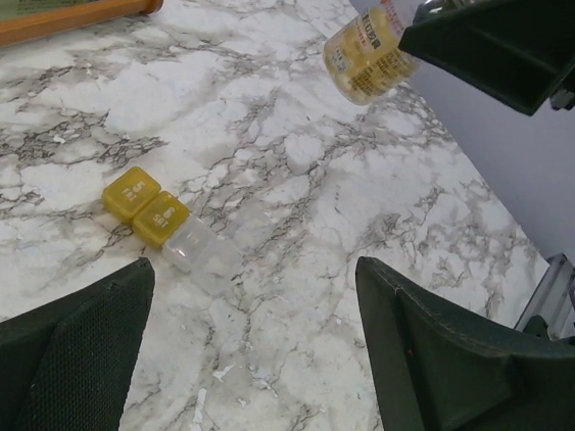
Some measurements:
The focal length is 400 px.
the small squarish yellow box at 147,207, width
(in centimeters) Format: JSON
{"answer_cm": 2.9}
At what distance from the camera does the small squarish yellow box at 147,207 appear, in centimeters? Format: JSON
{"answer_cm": 30.2}
